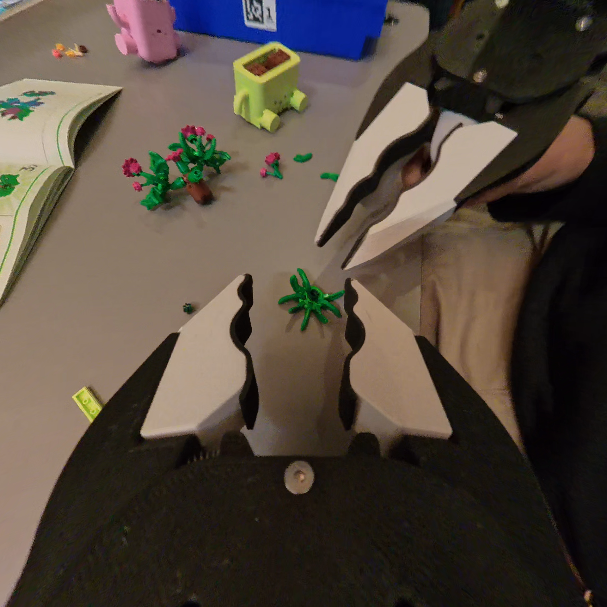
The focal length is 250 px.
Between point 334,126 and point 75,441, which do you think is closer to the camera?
point 75,441

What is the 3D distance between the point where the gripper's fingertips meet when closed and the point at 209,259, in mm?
85

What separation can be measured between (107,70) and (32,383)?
0.348m

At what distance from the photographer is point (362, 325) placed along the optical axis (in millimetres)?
98

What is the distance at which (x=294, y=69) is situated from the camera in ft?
0.816

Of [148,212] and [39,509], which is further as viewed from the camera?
[148,212]

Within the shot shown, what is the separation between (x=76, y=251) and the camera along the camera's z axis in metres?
0.190

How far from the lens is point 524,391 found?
0.562ft

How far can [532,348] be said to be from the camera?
0.181 m

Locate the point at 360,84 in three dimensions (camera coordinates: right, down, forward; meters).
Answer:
(0.070, -0.270, 0.313)

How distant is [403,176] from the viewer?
0.179m

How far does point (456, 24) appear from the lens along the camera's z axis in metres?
0.135

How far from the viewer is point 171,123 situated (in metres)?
0.259

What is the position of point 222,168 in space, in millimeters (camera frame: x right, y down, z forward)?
(-76, -125, 237)

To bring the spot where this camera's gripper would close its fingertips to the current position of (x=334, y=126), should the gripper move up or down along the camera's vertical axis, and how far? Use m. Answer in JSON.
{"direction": "up", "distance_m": 0.177}

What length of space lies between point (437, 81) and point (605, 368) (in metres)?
0.186

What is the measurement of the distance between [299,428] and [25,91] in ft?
1.312

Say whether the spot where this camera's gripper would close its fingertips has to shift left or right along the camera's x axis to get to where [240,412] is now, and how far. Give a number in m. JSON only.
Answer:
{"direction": "left", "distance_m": 0.017}

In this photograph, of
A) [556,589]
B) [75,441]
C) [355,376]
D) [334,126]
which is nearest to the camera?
[556,589]

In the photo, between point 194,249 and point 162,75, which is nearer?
point 194,249

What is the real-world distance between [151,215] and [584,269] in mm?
340

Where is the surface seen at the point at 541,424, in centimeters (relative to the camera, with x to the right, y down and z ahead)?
(14.8, 7.5, 15.9)

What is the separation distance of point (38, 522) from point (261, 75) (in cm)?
34.5

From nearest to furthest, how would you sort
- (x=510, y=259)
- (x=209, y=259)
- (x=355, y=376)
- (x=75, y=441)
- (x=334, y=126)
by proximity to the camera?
(x=355, y=376)
(x=75, y=441)
(x=209, y=259)
(x=510, y=259)
(x=334, y=126)

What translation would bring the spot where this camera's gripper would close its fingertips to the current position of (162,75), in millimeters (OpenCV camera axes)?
(-163, -249, 141)

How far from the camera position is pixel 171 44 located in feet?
0.967

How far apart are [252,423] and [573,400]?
184 millimetres
